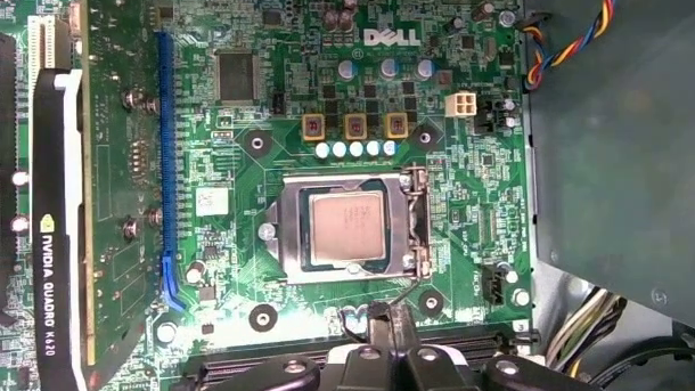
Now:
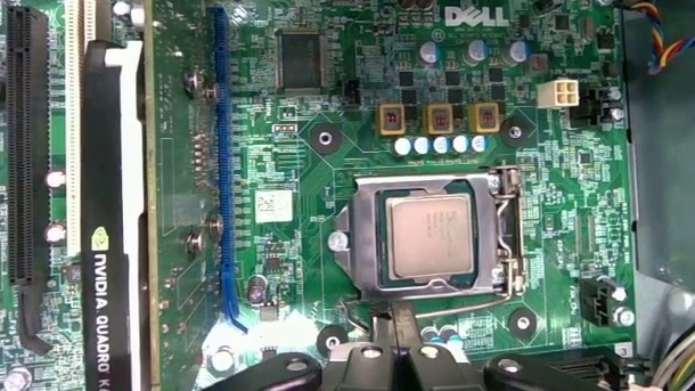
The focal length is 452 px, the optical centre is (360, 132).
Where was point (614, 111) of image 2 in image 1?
[508, 119]
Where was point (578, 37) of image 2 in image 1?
[482, 54]
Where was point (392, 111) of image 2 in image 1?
[313, 119]
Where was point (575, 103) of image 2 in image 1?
[473, 113]
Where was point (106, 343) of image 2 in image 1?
[52, 304]
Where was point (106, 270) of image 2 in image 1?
[52, 248]
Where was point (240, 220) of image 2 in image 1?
[183, 213]
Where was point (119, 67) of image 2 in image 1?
[63, 90]
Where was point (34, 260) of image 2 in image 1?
[2, 247]
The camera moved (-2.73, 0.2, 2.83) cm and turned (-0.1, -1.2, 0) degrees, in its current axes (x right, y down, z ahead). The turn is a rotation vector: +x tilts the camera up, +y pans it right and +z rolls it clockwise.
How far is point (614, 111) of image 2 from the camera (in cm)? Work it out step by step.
In image 1: (508, 119)
Lens distortion: small
With the camera's turn undone = (508, 119) rotated by (0.1, 1.2, 0) degrees = (519, 118)
Disparity in x = 519 - 614 = -95 px
Pixels from centre = 519 - 360 = 159 px
Depth = (focal length × move right - pixels from centre × move ahead) / disparity = (452 × (-2.73) - 159 × 2.83) / (-95) = (-1233.96 - 449.97) / (-95) = -1683.93 / (-95) = 17.7 cm
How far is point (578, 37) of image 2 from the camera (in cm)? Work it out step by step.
In image 1: (482, 54)
Lens distortion: small
With the camera's turn undone = (482, 54) rotated by (0.1, 1.2, 0) degrees = (492, 53)
Disparity in x = 492 - 578 = -86 px
Pixels from centre = 492 - 360 = 132 px
Depth = (focal length × move right - pixels from centre × move ahead) / disparity = (452 × (-2.73) - 132 × 2.83) / (-86) = (-1233.96 - 373.56) / (-86) = -1607.52 / (-86) = 18.7 cm
